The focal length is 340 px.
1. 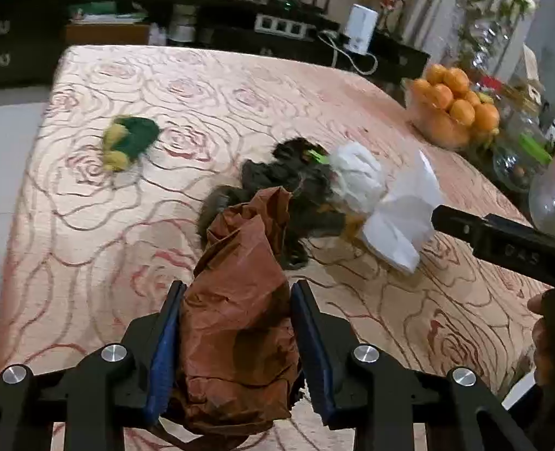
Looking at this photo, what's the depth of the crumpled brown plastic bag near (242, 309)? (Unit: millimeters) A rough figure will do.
about 104 mm
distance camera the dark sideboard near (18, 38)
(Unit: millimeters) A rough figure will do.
about 851 mm
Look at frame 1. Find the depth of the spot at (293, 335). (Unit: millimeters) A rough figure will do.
about 116 mm
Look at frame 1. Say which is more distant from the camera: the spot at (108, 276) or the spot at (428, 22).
the spot at (428, 22)
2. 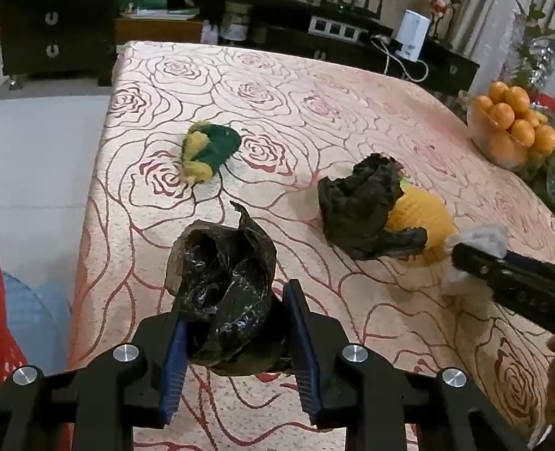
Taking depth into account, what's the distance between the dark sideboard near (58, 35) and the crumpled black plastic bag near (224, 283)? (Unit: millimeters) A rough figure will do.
about 1386 mm
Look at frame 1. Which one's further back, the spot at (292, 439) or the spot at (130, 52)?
the spot at (130, 52)
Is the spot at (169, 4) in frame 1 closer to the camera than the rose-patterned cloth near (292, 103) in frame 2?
no
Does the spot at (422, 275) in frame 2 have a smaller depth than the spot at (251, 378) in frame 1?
no
